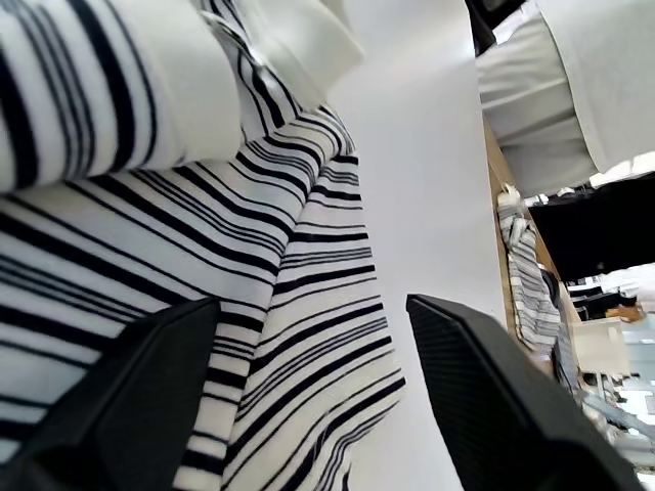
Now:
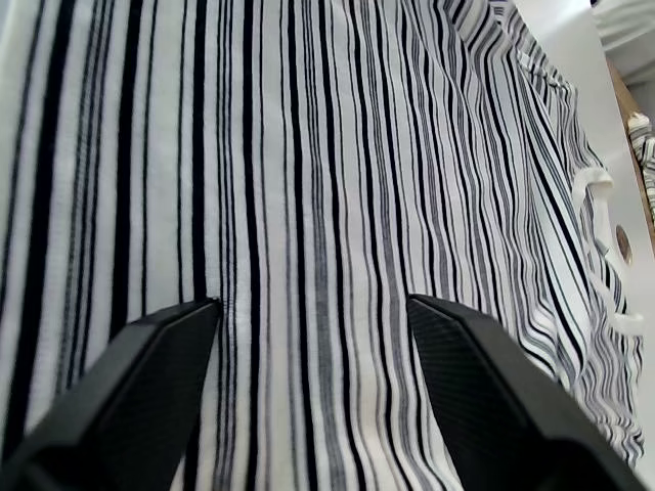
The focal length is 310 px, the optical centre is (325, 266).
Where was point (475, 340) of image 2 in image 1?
on the gripper
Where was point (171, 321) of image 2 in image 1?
on the gripper
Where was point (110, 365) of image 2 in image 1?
on the gripper
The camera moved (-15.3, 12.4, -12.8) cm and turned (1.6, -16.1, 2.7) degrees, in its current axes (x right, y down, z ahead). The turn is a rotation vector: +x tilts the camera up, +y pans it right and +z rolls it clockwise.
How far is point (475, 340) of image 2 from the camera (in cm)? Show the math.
Same point in image 1: it moves with the camera, so can't triangulate
Estimated depth ≈ 6.5 cm
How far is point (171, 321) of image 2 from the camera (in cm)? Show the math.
Same point in image 1: it moves with the camera, so can't triangulate
Estimated depth ≈ 7.2 cm
